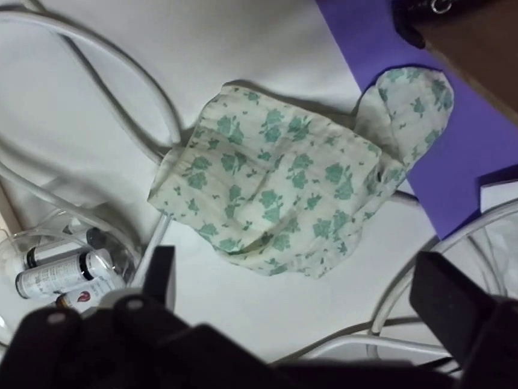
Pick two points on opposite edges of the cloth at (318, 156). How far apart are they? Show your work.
Physical size ≈ 15.9 cm
Edges: (224, 84), (382, 204)
Size in pixels = √((382 - 224)² + (204 - 84)²) = 198 px
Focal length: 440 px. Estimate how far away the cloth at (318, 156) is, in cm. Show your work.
Distance = focal length × physical size / size in pixels = 440 × 15.9 / 198 = 35.3 cm
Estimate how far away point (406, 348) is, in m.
0.41
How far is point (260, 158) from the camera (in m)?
0.36
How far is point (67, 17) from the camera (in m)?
0.35
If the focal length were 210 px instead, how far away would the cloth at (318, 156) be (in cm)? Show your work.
Distance = focal length × physical size / size in pixels = 210 × 15.9 / 198 = 16.9 cm
